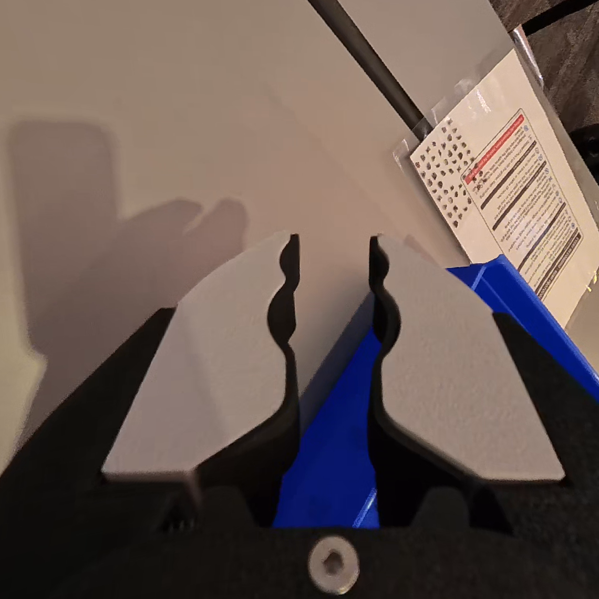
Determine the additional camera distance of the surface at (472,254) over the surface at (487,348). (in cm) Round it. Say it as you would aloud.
thirty-one centimetres
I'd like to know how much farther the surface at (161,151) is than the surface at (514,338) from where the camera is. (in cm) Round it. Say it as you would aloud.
eighteen centimetres
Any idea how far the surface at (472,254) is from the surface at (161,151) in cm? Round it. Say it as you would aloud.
twenty-eight centimetres
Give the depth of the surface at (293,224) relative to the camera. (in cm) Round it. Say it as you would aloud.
thirty-one centimetres
